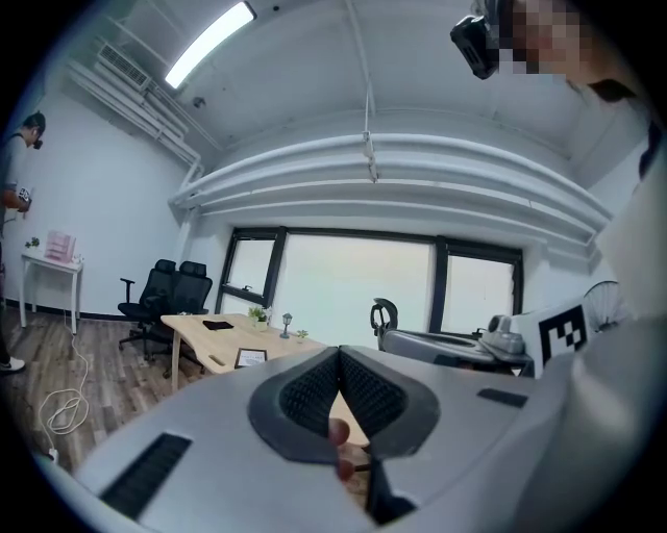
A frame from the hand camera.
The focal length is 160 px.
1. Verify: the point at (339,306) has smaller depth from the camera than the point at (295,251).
Yes.
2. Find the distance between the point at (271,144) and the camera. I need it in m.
Its depth is about 1.68 meters.
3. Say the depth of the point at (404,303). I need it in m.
About 1.30 meters from the camera.
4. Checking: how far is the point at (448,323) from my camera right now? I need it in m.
The camera is 1.13 meters from the point at (448,323).
